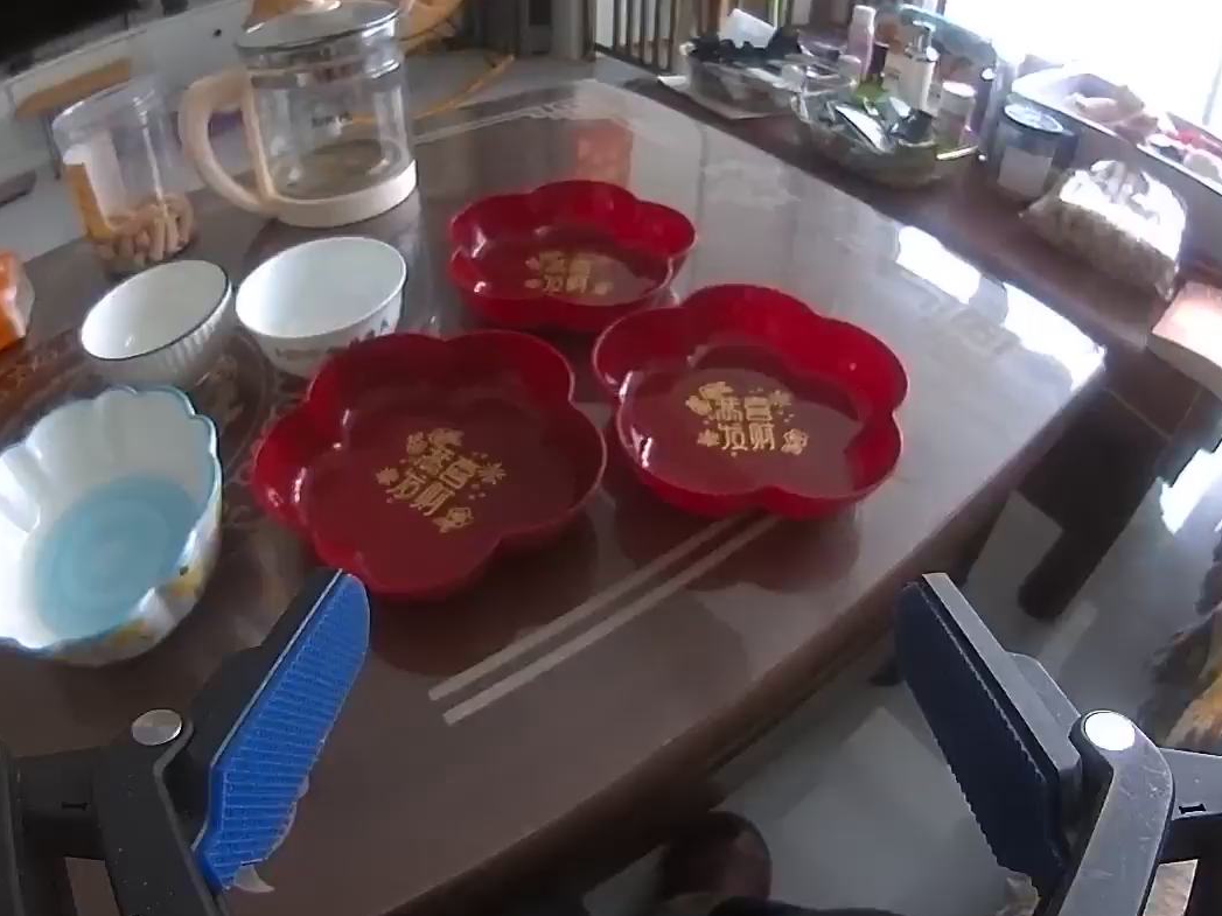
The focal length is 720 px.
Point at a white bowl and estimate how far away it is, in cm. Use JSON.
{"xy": [91, 531], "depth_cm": 31.9}
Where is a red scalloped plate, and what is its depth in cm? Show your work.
Pixel: (746, 399)
Opposite edges: (613, 399), (900, 403)
Size in pixels = sqrt((900 - 613)^2 + (403 - 399)^2) = 287 px
Actual size: about 16.5 cm
Depth = focal length * actual size / size in pixels = 720 * 16.5 / 287 = 41.4 cm
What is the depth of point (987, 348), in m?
0.480
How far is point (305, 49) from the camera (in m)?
0.487
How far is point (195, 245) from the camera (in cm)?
56.8
